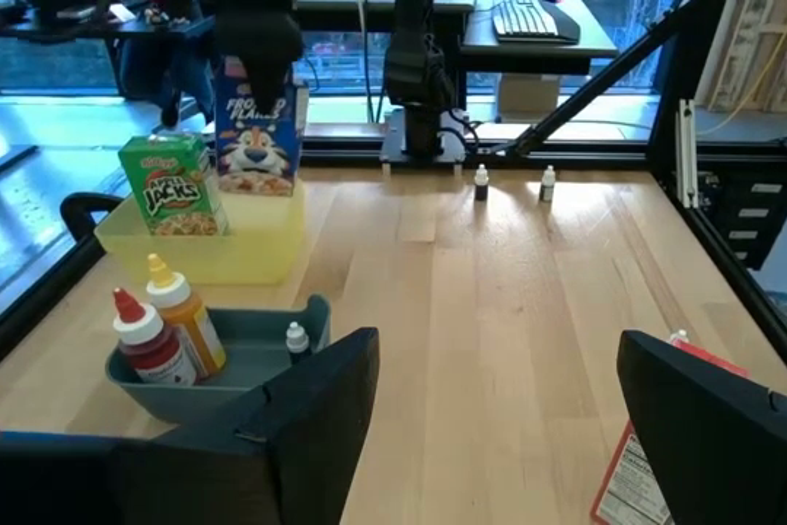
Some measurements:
Which way, and how far, should the hand shift sideways to be centered on the yellow tray at (249, 255) (centimeters)?
Answer:
22.5 cm left.
If the hand keeps moving straight where it points, how far until the fingertips are level with the yellow tray at (249, 255) (centimeters)?
Answer:
37.1 cm.
